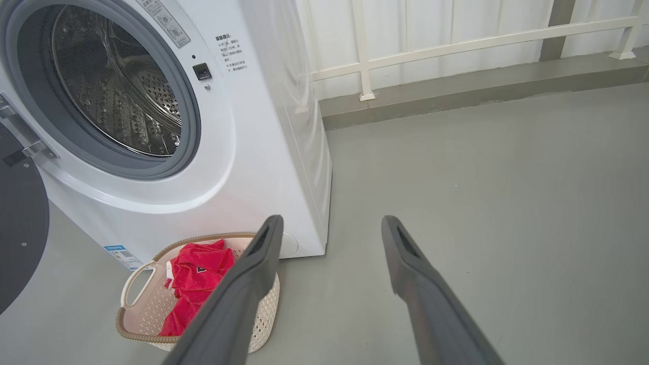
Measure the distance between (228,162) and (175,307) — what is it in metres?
0.330

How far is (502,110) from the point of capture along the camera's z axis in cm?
100.9

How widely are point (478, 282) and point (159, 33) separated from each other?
0.705m

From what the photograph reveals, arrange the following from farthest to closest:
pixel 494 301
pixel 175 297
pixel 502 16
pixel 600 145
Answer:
pixel 502 16, pixel 600 145, pixel 175 297, pixel 494 301

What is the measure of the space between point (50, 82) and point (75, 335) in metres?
0.625

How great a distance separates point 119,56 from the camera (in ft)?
2.242

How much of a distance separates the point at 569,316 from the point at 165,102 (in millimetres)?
1132

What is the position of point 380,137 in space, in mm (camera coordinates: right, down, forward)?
(241, -290, 1067)

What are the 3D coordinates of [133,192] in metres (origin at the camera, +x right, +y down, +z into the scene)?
(-0.421, -0.029, 0.543)

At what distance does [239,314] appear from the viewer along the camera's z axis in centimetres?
6.7

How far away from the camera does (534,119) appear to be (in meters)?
0.905

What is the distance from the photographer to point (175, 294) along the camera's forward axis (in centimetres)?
57.6

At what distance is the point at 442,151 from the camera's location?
88.8 centimetres

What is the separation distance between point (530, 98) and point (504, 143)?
0.425 m

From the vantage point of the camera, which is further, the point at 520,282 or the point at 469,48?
the point at 469,48

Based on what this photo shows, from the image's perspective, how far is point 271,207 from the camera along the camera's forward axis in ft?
1.708

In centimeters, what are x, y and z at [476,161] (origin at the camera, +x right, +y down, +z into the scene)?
(49.5, -14.3, 80.0)

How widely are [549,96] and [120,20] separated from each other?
142.5cm

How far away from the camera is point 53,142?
47.5cm

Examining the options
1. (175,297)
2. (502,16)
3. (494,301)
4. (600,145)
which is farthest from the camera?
(502,16)

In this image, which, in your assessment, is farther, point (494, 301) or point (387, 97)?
point (387, 97)

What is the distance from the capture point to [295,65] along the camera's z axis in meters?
0.553

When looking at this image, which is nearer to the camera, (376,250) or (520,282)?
(520,282)
